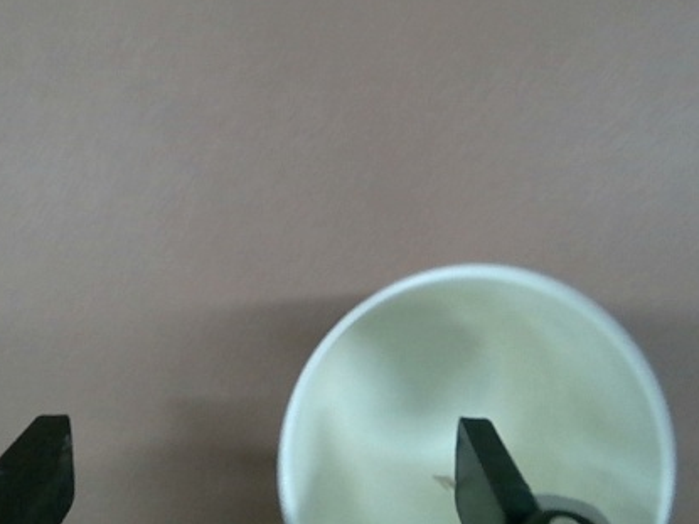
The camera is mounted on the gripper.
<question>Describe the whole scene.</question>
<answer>The camera looks down at a plain, brownish surface with soft shadows on it. A white, open cup sits toward the lower right, partly cut off by the bottom of the frame. Two dark gripper fingers reach in from the bottom, one at the left and one overlapping the cup.</answer>
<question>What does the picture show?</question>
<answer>A white cup seen from above on a plain brownish surface, with dark gripper fingers at the bottom edge.</answer>
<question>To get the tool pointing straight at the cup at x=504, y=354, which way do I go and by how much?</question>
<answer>right 0.073 meters, up 0.013 meters</answer>
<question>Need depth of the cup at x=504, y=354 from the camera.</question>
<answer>approximately 0.205 meters</answer>
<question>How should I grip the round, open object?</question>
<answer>Hold it gently by its rim or side so the thin wall doesn't get crushed or bent.</answer>
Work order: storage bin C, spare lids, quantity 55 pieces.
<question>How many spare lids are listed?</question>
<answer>55 pieces</answer>
